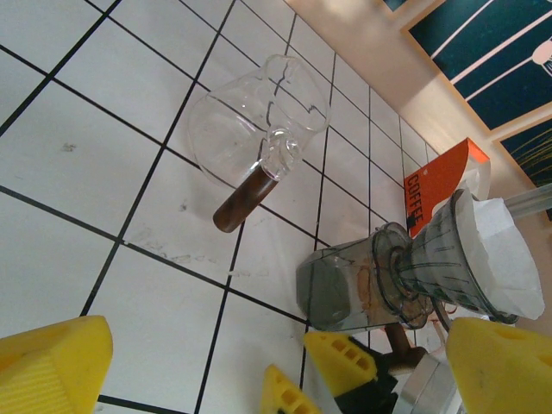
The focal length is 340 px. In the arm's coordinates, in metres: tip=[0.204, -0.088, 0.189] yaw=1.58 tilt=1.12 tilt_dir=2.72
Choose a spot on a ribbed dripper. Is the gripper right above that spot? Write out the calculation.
Ribbed dripper: at (440, 254)
Spot straight below the gripper: (90, 365)
Gap right in the picture ≈ 0.181 m
Gap up in the picture ≈ 0.074 m
Picture right, in the arm's axes = (cos(yaw), sin(yaw)) = (cos(1.58), sin(1.58)) = (-0.009, 1.000)
Picture up, in the arm's axes = (-sin(yaw), cos(yaw)) = (-1.000, -0.009)
Move = gap right × picture right + gap up × picture up = 0.181 × (-0.009, 1.000) + 0.074 × (-1.000, -0.009) = (-0.076, 0.180) m
New position = tip + move = (0.204, -0.088) + (-0.076, 0.180) = (0.128, 0.092) m
Distance to move = √((-0.076)² + 0.180²) = 0.195 m
Lined up (within 0.02 m)? 0.195 ≥ 0.02, so no
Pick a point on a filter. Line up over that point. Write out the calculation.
Filter: at (506, 250)
Spot straight below the gripper: (90, 365)
Gap right in the picture ≈ 0.229 m
Gap up in the picture ≈ 0.081 m
Picture right, in the arm's axes = (cos(yaw), sin(yaw)) = (cos(1.58), sin(1.58)) = (-0.009, 1.000)
Picture up, in the arm's axes = (-sin(yaw), cos(yaw)) = (-1.000, -0.009)
Move = gap right × picture right + gap up × picture up = 0.229 × (-0.009, 1.000) + 0.081 × (-1.000, -0.009) = (-0.083, 0.228) m
New position = tip + move = (0.204, -0.088) + (-0.083, 0.228) = (0.121, 0.140) m
Distance to move = √((-0.083)² + 0.228²) = 0.243 m
Lined up already (within 0.02 m)? 0.243 ≥ 0.02, so no
